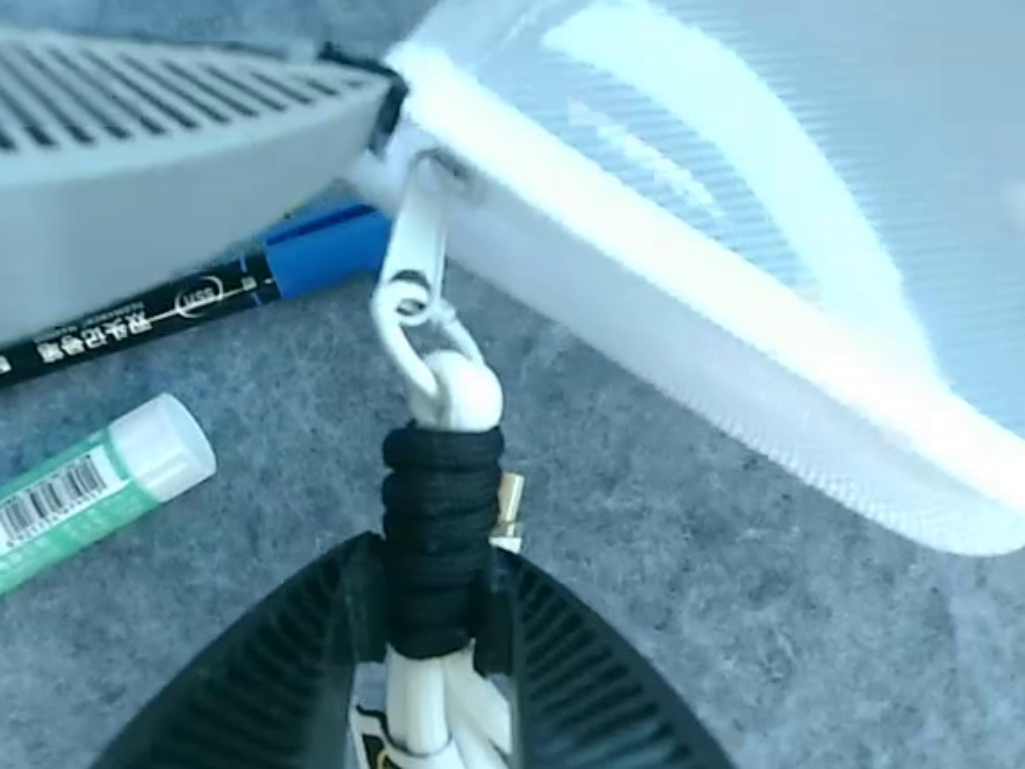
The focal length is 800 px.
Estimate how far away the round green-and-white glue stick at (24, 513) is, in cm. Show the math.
Real size ≈ 1.8 cm
Edge pixels: (7, 483), (52, 562)
Apparent size = sqrt((52 - 7)^2 + (562 - 483)^2) = 91 px
Distance from the camera = focal length * real size / apparent size = 800 * 1.8 / 91 = 15.8 cm
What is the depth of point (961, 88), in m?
0.195
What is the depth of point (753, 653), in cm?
18.5
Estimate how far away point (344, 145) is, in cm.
10.4
